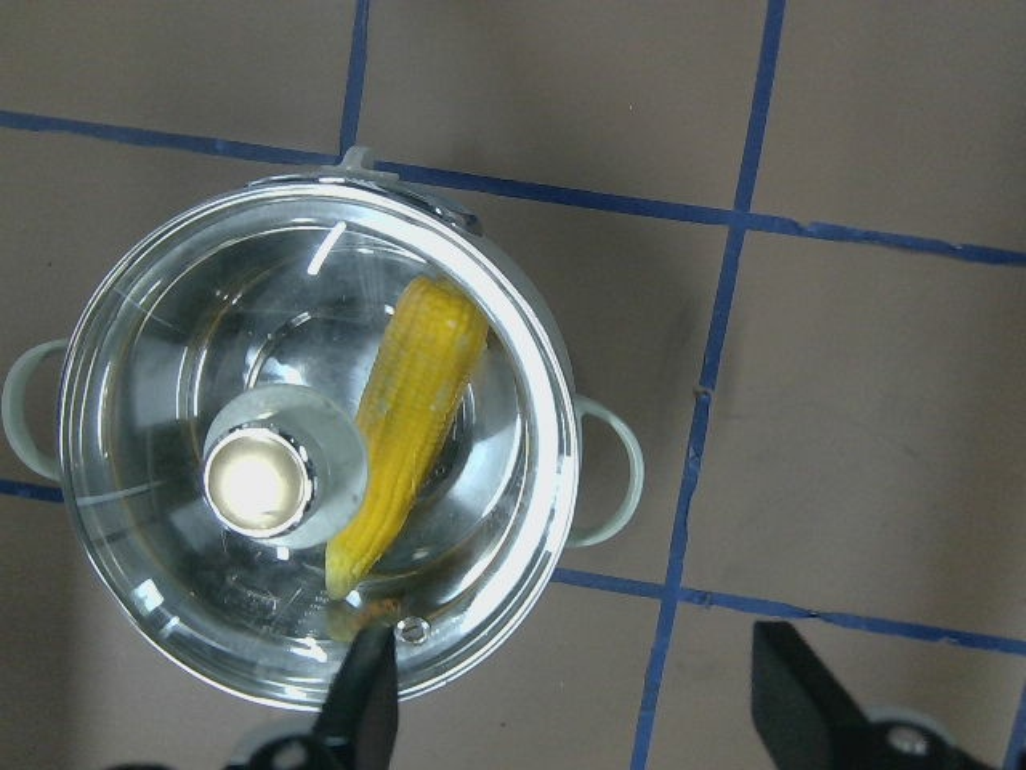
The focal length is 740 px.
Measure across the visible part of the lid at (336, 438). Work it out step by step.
Actual size ≈ 24.3 cm
Edge pixels: (64, 474), (571, 407)
Apparent size = √((571 − 64)² + (474 − 407)²) = 511 px
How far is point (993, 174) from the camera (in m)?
0.434
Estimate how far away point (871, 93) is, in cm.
43.2
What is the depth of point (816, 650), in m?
0.476
